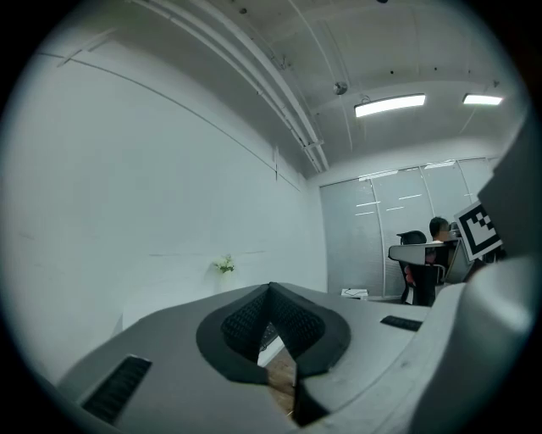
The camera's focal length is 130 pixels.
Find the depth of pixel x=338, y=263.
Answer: 2.32 metres
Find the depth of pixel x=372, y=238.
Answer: 2.06 metres
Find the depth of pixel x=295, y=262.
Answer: 1.89 metres
